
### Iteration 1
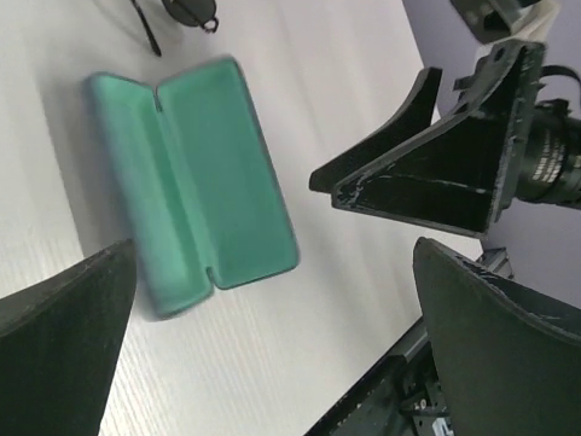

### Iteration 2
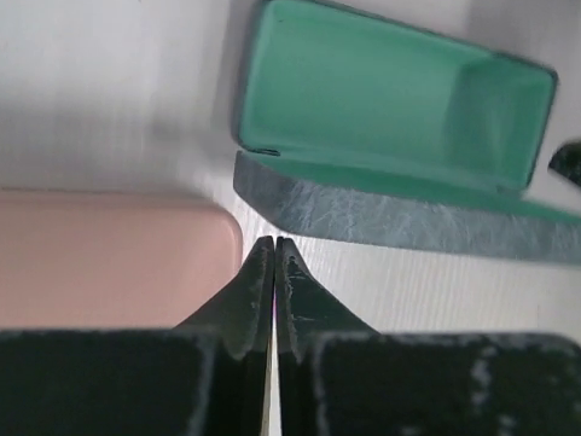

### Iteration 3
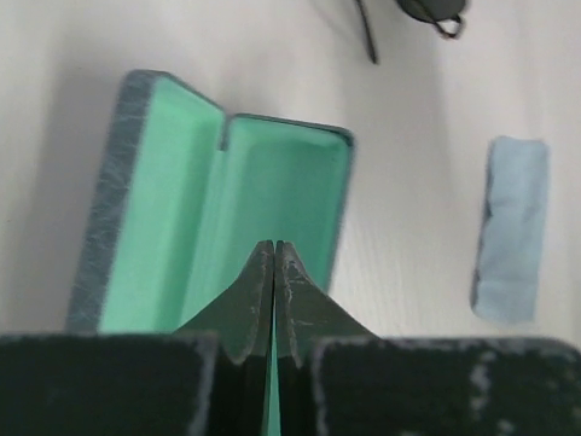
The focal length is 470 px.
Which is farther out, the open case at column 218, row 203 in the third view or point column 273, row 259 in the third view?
Measured from the camera, the farther of the open case at column 218, row 203 in the third view and point column 273, row 259 in the third view is the open case at column 218, row 203 in the third view.
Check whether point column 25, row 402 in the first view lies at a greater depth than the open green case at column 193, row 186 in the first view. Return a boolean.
False
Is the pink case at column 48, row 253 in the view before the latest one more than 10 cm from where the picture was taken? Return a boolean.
True
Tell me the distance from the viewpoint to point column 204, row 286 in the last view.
Seen from the camera, point column 204, row 286 in the last view lies at a depth of 23.5 cm.
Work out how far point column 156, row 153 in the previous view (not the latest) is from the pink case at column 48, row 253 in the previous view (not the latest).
distance from point column 156, row 153 in the previous view (not the latest) to the pink case at column 48, row 253 in the previous view (not the latest) is roughly 5.9 cm
